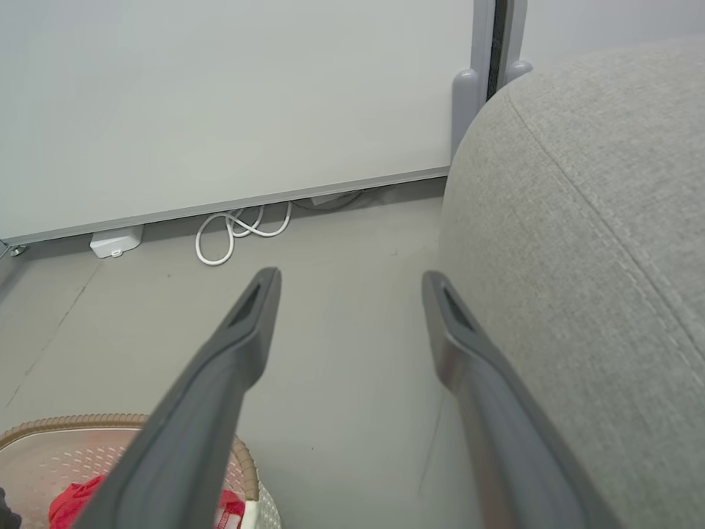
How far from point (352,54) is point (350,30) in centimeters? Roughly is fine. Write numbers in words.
Three centimetres

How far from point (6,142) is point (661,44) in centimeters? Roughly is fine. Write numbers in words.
Eighty-six centimetres

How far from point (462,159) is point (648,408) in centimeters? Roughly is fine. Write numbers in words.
Twenty-two centimetres

